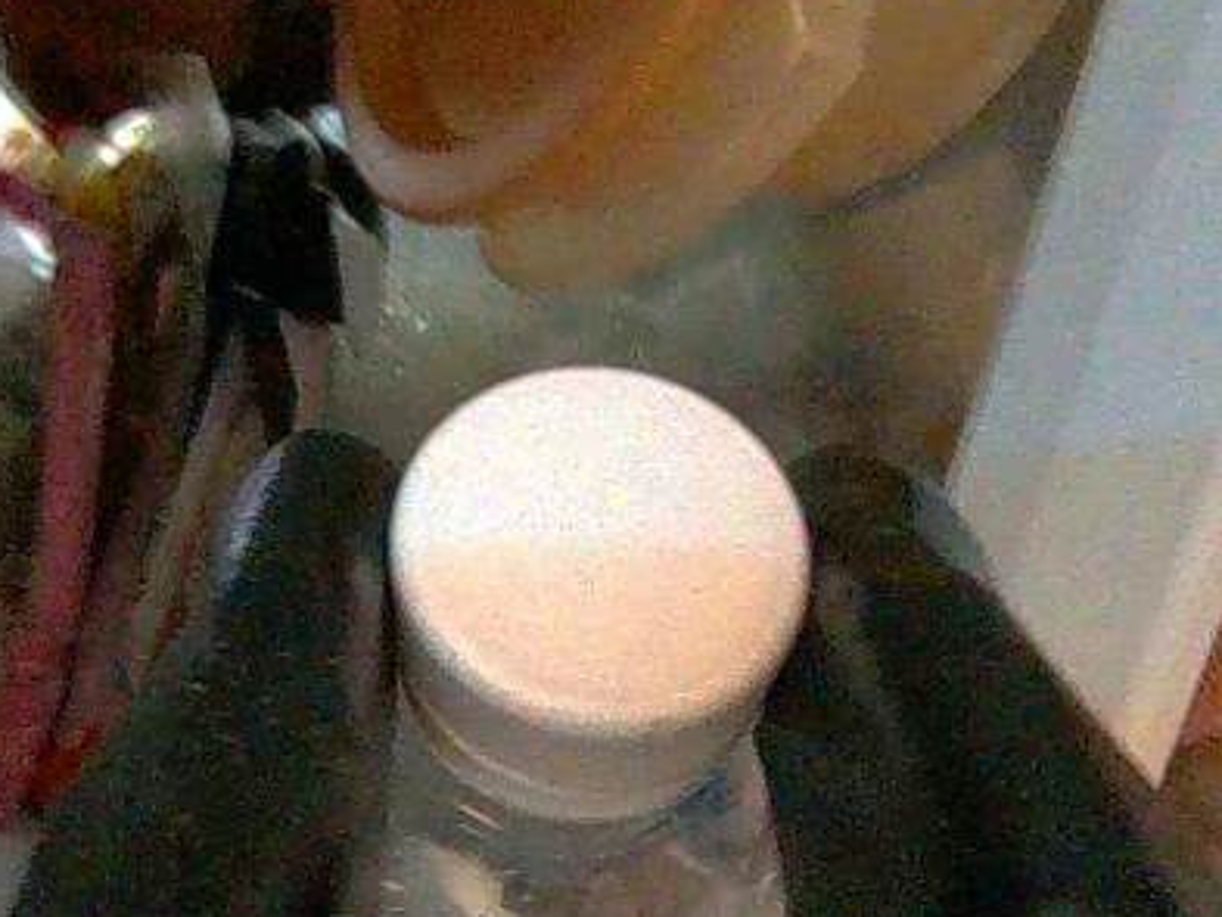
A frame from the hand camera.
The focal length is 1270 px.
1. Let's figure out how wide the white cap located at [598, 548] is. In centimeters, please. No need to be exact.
3 centimeters, roughly.
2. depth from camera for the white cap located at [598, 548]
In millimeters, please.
Looks like 87 millimeters.
